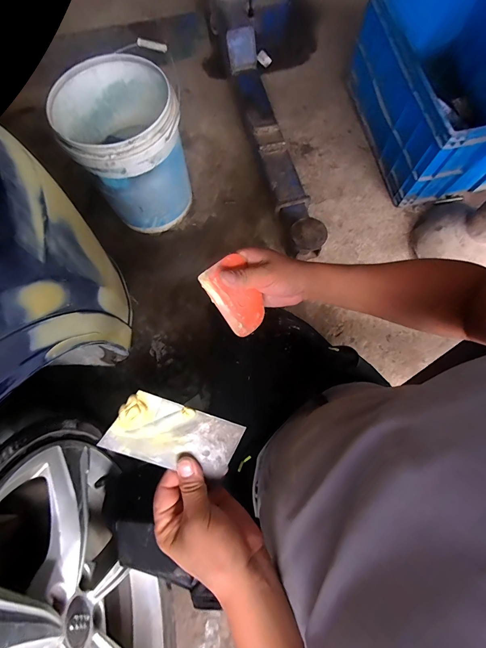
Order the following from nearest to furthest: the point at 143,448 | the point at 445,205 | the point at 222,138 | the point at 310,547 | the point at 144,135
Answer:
the point at 310,547 < the point at 143,448 < the point at 144,135 < the point at 445,205 < the point at 222,138

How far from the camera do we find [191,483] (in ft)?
0.997

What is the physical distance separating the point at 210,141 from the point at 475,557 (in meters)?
1.272

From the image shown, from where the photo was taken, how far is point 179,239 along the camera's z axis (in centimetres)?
103.8

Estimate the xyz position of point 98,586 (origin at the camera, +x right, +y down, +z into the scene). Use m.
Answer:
(-0.232, 0.422, 0.498)

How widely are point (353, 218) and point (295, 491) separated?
0.905 metres

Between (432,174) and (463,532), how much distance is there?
0.978 metres

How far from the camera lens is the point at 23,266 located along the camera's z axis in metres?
0.298

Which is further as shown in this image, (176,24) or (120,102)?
(176,24)

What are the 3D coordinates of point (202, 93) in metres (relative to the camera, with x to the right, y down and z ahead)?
(-0.158, -0.888, 1.194)

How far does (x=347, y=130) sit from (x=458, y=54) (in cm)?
36.3

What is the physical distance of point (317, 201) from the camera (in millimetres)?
1039

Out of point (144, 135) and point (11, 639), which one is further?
point (144, 135)

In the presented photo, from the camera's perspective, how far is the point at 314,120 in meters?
1.104

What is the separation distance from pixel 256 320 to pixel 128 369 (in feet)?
1.997

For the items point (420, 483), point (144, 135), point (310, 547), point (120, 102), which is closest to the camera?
point (420, 483)

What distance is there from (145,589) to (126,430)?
562 mm

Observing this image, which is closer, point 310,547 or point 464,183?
point 310,547

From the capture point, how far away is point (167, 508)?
0.308 metres

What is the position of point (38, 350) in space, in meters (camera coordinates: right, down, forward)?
(-0.200, 0.026, 0.303)

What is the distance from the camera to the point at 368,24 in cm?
91.0

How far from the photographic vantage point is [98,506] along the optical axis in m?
0.634

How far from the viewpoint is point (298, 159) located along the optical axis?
1052 millimetres
